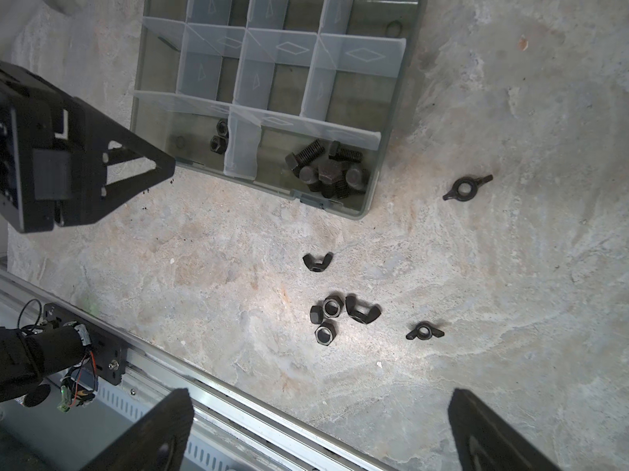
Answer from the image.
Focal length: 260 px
What's the depth of the containers @ (280, 77) in this frame? Answer: Approximately 0.316 m
What's the depth of the surface at (422, 16) in this frame? Answer: Approximately 0.262 m
What's the depth of the surface at (50, 175) in this frame? Answer: Approximately 0.155 m
What's the depth of the surface at (596, 277) in this frame? Answer: Approximately 0.216 m
What's the depth of the surface at (184, 186) in this frame? Answer: Approximately 0.378 m
What's the depth of the surface at (96, 69) in this frame? Answer: Approximately 0.436 m
How far is the surface at (536, 437) from me, looking through this camera? Answer: Approximately 0.233 m
camera to the surface at (511, 98) distance pls Answer: Approximately 0.238 m
